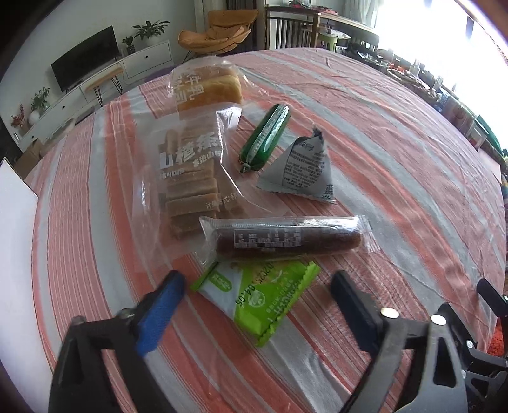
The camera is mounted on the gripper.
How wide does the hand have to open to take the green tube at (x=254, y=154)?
22 millimeters
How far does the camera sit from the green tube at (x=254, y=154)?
143 millimeters
